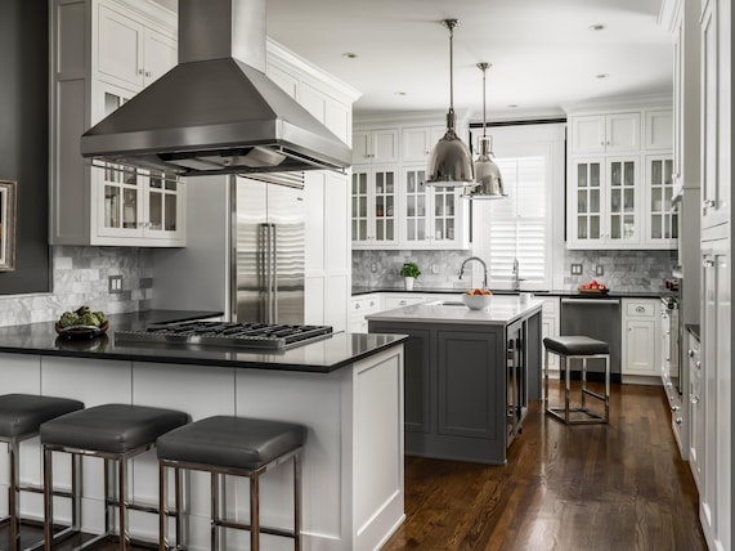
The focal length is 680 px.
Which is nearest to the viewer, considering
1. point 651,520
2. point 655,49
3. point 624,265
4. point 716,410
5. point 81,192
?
point 716,410

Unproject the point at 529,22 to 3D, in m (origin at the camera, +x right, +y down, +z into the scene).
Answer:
(1.13, -1.77, 4.76)

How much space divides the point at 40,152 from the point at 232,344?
6.43 feet

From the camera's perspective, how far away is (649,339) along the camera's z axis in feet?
21.9

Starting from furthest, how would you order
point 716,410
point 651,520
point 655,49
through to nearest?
point 655,49 → point 651,520 → point 716,410

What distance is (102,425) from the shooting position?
2.72m

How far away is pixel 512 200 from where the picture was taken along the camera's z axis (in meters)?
7.73

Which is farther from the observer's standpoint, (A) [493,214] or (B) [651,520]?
(A) [493,214]

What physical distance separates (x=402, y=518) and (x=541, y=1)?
10.7 ft

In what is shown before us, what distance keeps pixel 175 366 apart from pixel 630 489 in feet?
8.27

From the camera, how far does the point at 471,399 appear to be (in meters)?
4.28

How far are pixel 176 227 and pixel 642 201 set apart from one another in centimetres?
476

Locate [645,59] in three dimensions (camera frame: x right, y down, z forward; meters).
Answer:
(2.30, -1.78, 5.61)

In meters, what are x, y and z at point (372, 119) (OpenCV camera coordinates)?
(0.06, -1.82, 7.97)

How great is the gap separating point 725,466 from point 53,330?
328cm

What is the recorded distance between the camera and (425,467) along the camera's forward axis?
4169 millimetres

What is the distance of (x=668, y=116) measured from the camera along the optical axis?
6881 mm

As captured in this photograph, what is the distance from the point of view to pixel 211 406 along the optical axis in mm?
2974

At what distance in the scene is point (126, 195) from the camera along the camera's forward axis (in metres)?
4.22

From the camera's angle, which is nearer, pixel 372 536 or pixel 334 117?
pixel 372 536

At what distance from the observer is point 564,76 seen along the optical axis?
613 cm

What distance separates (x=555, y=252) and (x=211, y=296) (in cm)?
425

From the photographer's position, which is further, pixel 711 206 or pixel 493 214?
pixel 493 214
